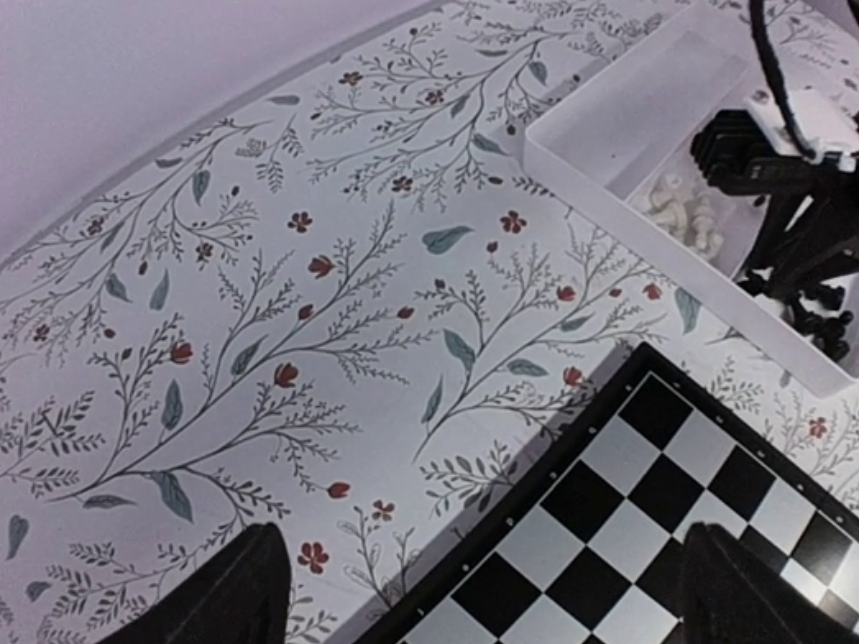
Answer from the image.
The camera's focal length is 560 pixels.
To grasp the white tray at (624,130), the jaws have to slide right.
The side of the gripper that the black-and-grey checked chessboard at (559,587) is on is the right.
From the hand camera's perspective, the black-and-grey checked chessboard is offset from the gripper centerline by 5.9in down.
